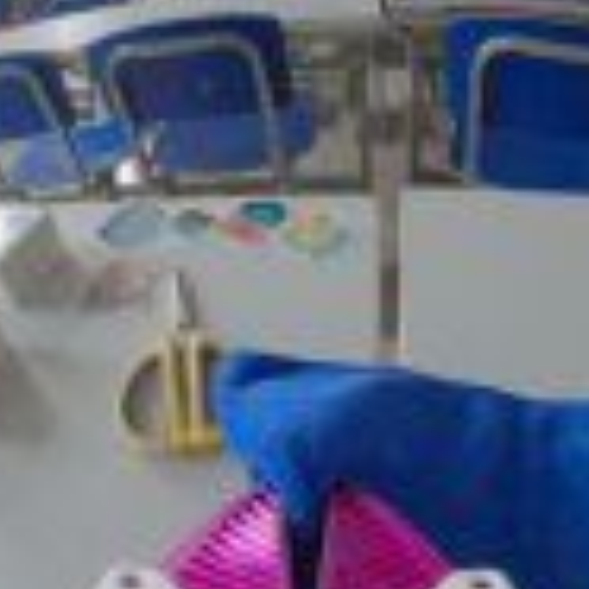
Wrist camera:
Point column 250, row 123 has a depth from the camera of 41.9 inches.
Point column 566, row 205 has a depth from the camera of 16.2 inches.
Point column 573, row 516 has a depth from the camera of 8.4 inches.
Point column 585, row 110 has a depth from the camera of 30.7 inches.
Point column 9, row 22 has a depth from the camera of 129.0 inches.
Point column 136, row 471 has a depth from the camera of 11.0 inches.
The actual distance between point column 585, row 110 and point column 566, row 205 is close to 19.7 inches.
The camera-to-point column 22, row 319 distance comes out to 14.9 inches.
